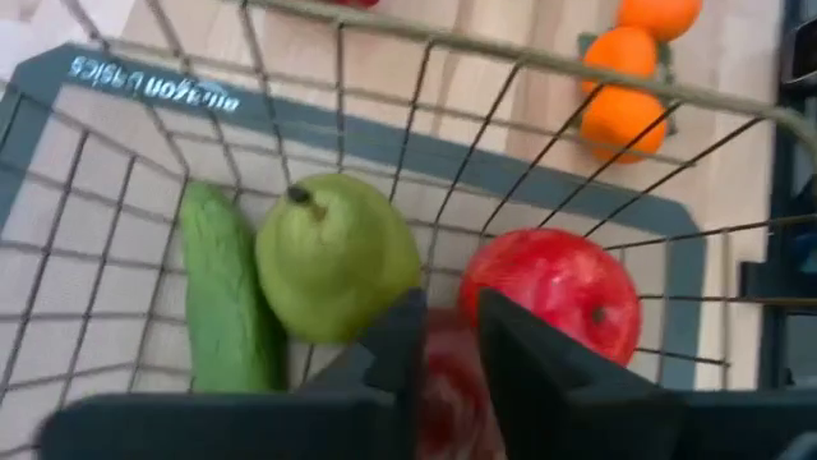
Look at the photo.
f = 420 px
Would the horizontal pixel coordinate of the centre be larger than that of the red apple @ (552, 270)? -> No
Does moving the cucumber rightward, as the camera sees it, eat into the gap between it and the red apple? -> Yes
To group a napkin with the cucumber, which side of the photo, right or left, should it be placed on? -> Left
